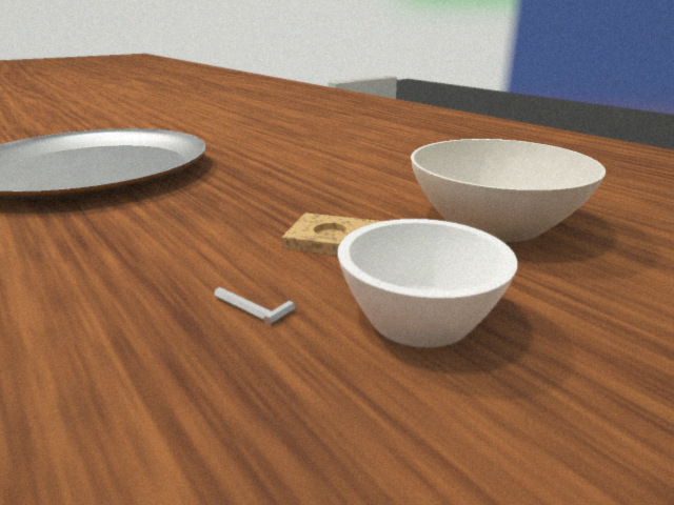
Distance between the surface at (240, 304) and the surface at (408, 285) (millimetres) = 86
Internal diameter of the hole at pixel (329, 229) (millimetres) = 21
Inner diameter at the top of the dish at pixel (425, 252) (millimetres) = 69
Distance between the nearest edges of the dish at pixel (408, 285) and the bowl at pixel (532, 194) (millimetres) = 37
